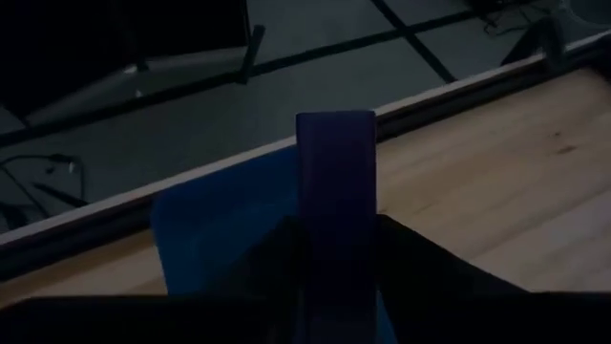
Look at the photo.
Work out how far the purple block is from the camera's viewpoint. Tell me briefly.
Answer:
3.8 inches, roughly.
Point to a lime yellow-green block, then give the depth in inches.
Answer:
No lime yellow-green block in view, so I can't say.
